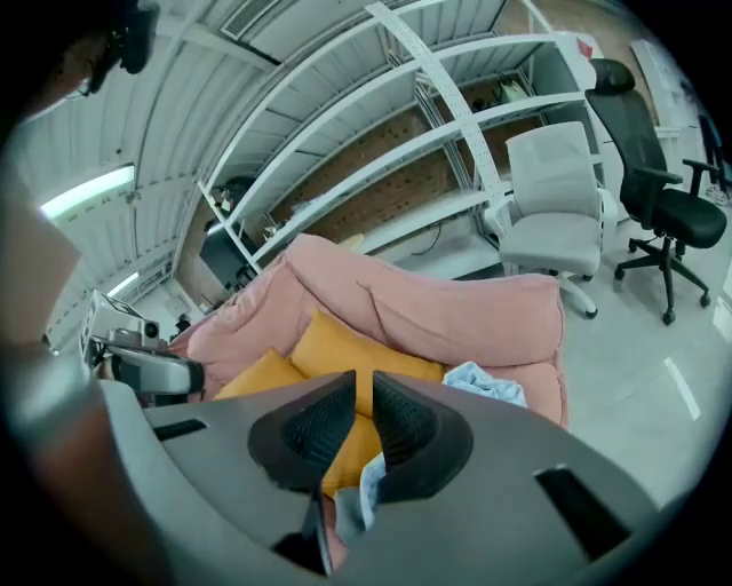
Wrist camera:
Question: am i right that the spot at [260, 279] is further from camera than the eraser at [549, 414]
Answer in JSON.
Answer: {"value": null}

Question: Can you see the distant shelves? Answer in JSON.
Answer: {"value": true}

